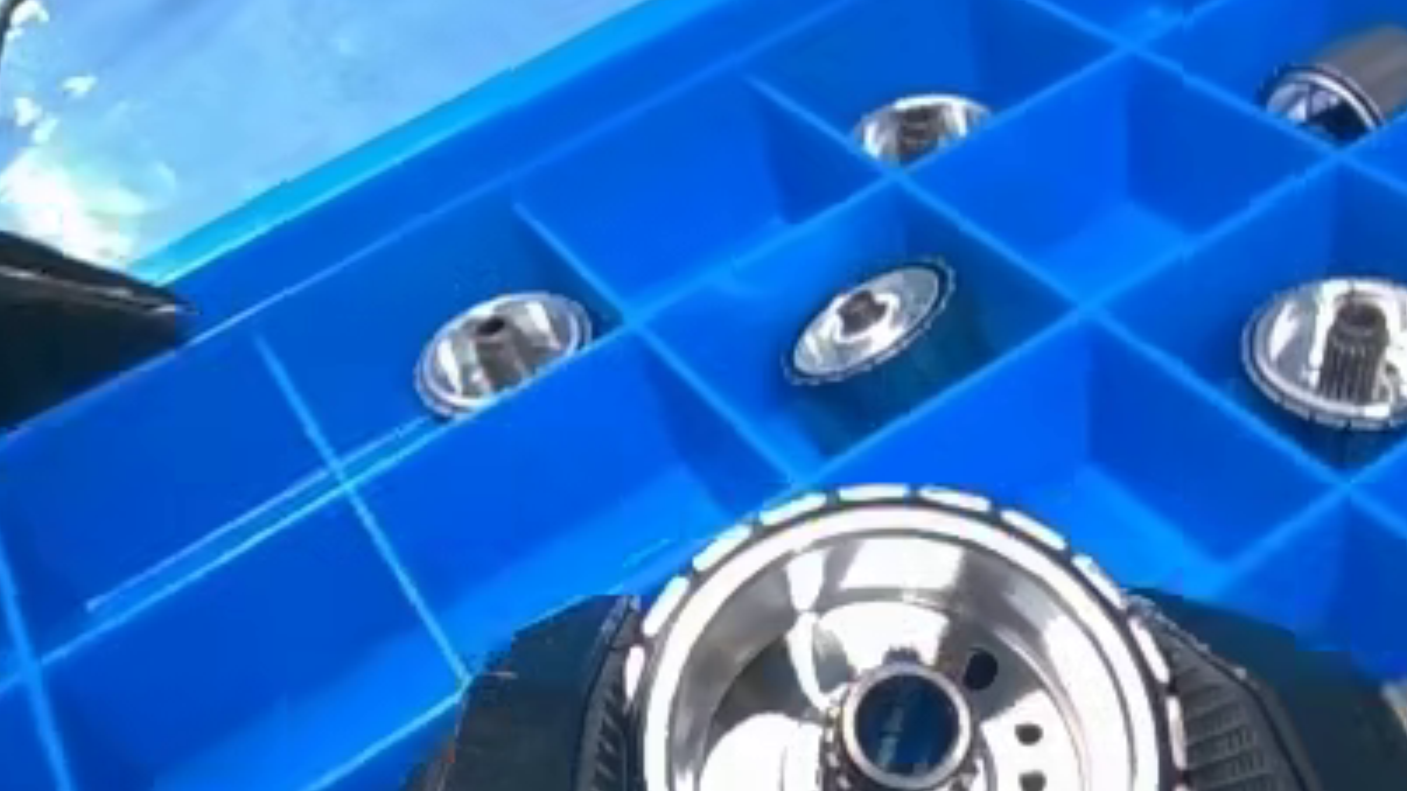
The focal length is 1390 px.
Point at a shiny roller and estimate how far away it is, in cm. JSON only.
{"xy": [897, 775], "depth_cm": 8.9}
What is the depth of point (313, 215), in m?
0.23
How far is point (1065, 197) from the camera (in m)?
0.25
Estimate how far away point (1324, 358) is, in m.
0.20
